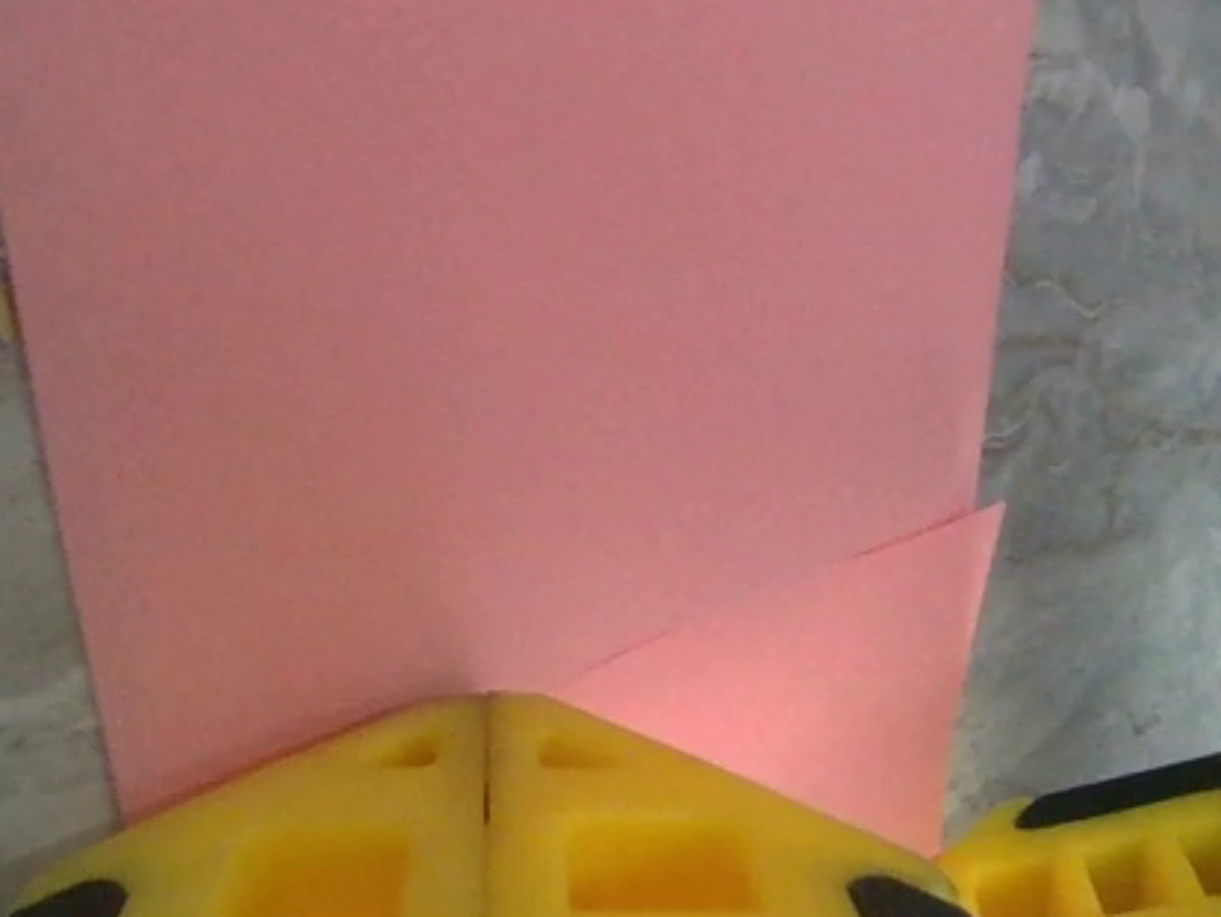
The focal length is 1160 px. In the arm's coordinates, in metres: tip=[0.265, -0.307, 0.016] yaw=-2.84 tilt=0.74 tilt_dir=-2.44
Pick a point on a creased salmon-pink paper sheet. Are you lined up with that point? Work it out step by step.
Creased salmon-pink paper sheet: at (496, 16)
Where the gripper would land if lowered vertically: (460, 749)
Gap right in the image ~ 0.001 m
Gap up in the image ~ 0.058 m
Image right, in the arm's axes = (cos(yaw), sin(yaw)) = (cos(-2.84), sin(-2.84)) = (-0.955, -0.297)
Image up, in the arm's axes = (-sin(yaw), cos(yaw)) = (0.297, -0.955)
Move = gap right * image right + gap up * image up = 0.001 * (-0.955, -0.297) + 0.058 * (0.297, -0.955) = (0.016, -0.056) m
Goal = tip + move = (0.265, -0.307) + (0.016, -0.056) = (0.281, -0.363) m
Distance to move = sqrt(0.016**2 + (-0.056)**2) = 0.058 m
Lined up (within 0.02 m)? 0.058 >= 0.02, so no
